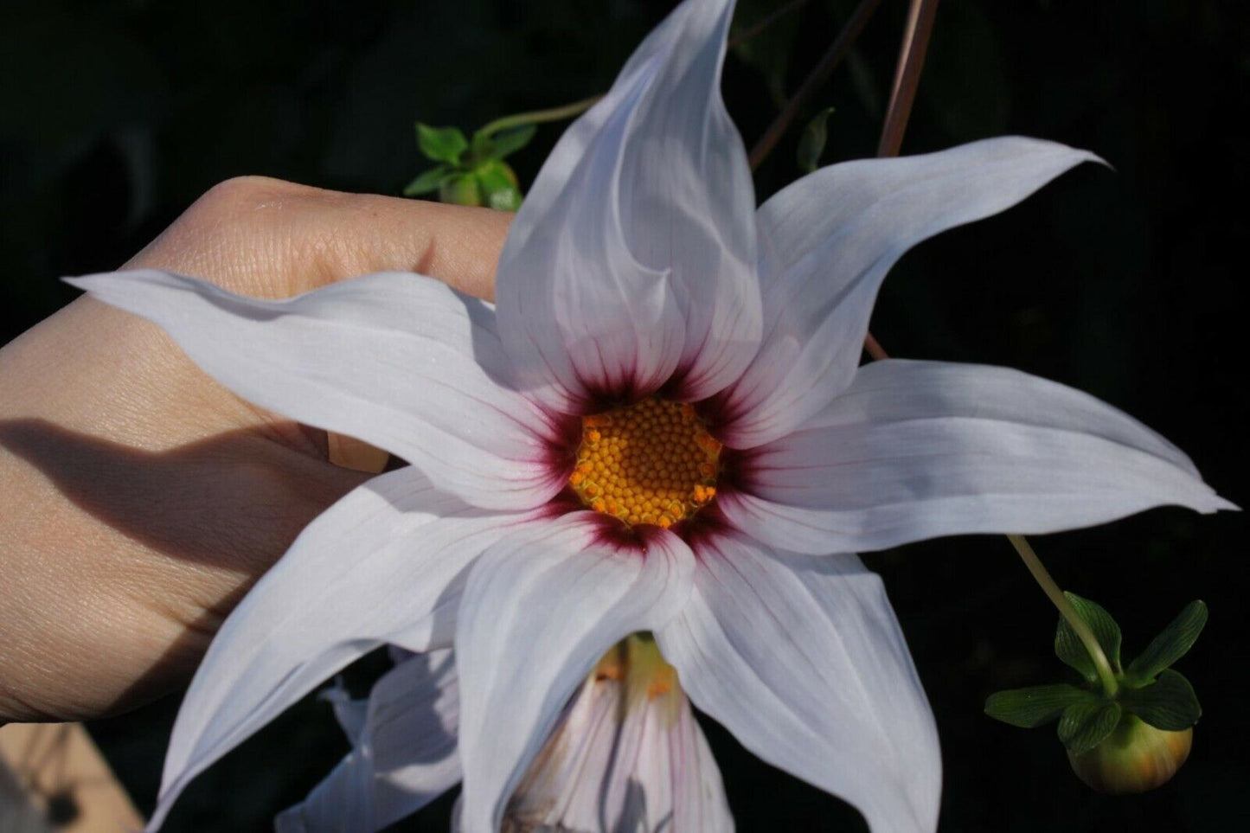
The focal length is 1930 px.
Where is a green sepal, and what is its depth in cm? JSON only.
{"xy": [1035, 703], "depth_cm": 28.6}
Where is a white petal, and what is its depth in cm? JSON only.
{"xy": [955, 464], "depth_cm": 24.8}
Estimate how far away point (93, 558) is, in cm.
31.8
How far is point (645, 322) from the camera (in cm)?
26.5
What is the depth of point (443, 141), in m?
0.363
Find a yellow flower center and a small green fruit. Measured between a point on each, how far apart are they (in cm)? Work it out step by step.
Yellow flower center: at (646, 463), depth ~ 29.9 cm
Small green fruit: at (1132, 758), depth ~ 29.0 cm
Difference in the image plane ~ 8.6 cm
Depth difference = 29.9 - 29.0 = 0.9 cm
Distance = sqrt(difference in the image plane**2 + depth difference**2) = sqrt(8.6**2 + 0.9**2) = 8.6 cm
